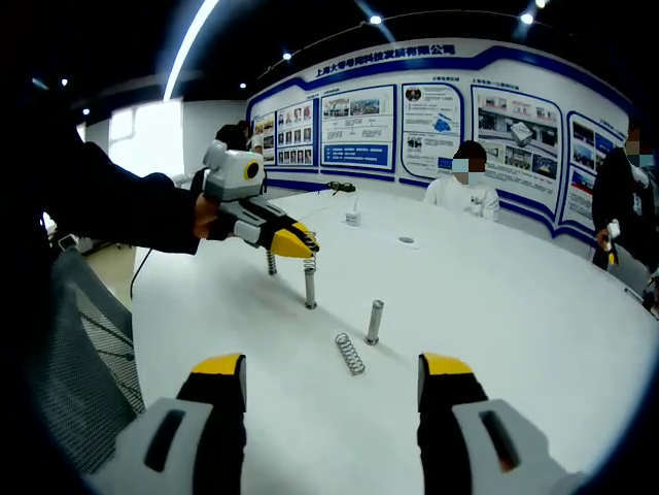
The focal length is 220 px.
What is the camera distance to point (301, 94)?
2.686m

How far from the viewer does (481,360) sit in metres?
0.192

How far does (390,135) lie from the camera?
6.797 ft

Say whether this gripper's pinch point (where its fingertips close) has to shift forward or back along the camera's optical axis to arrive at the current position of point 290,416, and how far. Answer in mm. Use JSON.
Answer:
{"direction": "forward", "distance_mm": 25}

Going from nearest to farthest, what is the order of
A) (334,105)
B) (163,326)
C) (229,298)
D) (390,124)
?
(163,326)
(229,298)
(390,124)
(334,105)

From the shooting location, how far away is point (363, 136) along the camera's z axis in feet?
7.552

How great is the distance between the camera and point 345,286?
34.6 cm

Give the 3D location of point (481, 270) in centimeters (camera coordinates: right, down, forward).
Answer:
(32.0, 3.4, 38.9)

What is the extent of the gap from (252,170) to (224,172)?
4.0 cm

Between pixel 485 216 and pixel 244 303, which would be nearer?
pixel 244 303

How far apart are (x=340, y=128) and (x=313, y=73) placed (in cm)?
112.7

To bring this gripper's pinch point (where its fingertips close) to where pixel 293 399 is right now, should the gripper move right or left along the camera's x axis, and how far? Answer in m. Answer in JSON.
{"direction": "left", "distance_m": 0.040}

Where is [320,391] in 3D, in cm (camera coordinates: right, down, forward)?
(-1.2, 13.0, 17.8)

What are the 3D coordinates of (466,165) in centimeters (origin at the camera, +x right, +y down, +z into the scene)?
(77.1, -51.5, 99.9)

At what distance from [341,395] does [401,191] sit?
237.1cm

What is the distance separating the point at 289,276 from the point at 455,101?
2.230 m

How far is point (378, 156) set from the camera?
228.1 cm

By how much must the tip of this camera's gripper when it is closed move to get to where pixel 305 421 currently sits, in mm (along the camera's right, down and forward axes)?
(-28, 83, 22)

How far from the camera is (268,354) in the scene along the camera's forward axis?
0.217 m

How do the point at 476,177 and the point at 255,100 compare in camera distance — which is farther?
the point at 255,100

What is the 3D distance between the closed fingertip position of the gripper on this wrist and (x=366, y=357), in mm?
109

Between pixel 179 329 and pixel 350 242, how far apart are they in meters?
0.397

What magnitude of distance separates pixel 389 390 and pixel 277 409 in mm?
108

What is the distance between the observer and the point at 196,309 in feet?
0.887

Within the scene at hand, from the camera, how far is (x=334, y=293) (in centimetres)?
32.8

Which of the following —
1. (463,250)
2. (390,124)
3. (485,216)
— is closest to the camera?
(463,250)
